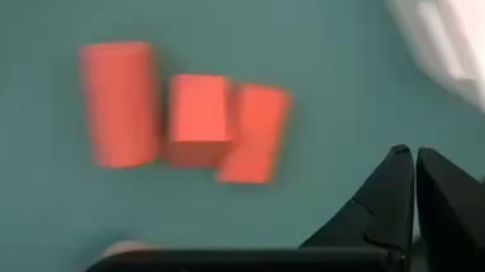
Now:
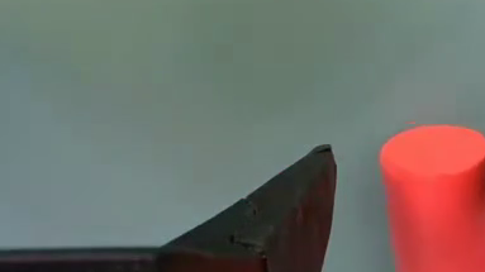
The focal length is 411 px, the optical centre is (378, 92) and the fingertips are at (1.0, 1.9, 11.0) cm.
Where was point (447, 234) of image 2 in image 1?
[122, 100]
